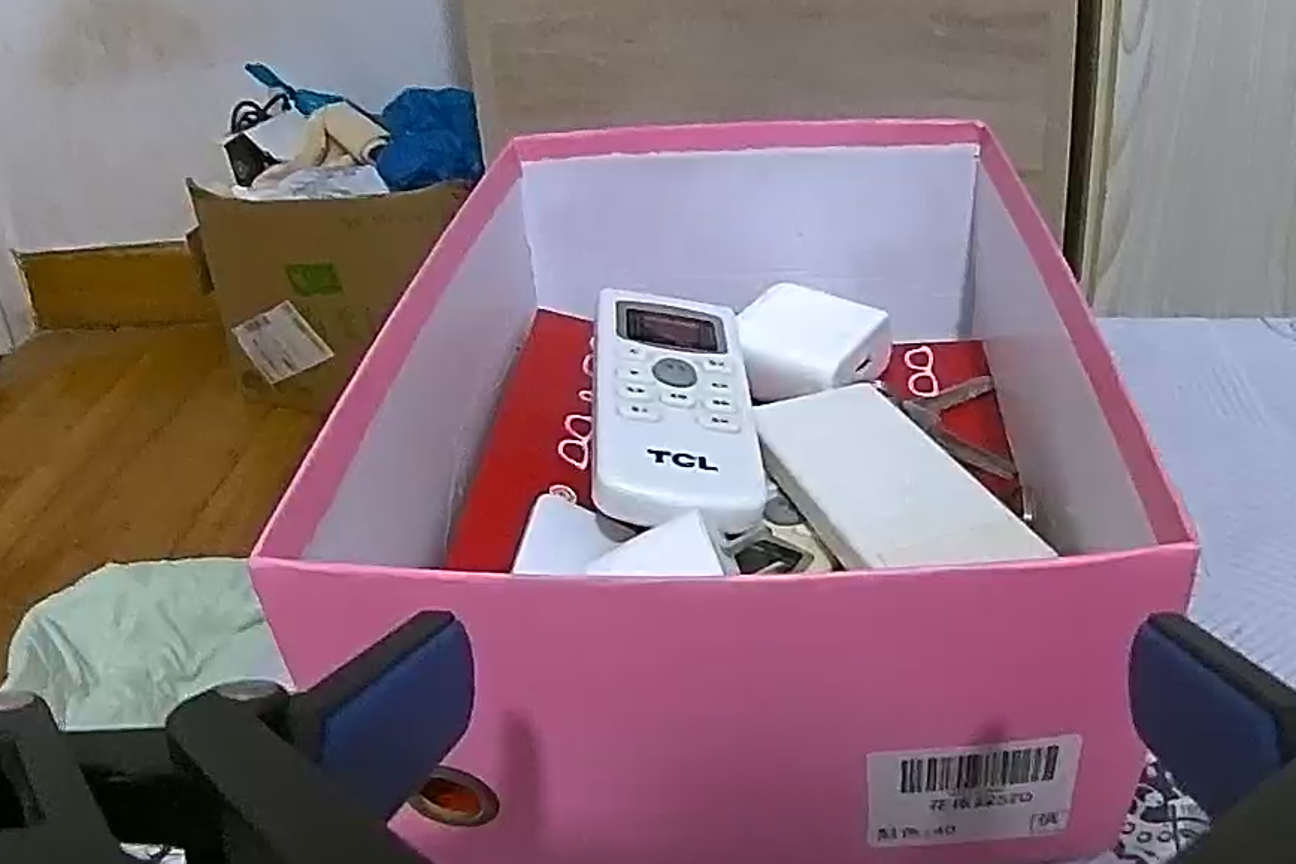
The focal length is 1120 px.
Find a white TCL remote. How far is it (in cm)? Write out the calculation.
Location: (668, 406)
Opposite edges: (592, 412), (754, 415)
Apparent span = √((754 - 592)² + (415 - 412)²) = 162 px
Physical span ≈ 5.5 cm
Depth = focal length × physical span / apparent span = 1120 × 5.5 / 162 = 38.0 cm
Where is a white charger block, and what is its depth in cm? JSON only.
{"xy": [812, 342], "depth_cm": 44.1}
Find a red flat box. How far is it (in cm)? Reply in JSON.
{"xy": [539, 442], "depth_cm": 40.0}
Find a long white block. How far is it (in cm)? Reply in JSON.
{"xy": [898, 485], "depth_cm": 35.8}
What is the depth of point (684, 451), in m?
0.35
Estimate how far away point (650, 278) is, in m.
0.48
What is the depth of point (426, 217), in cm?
93.1
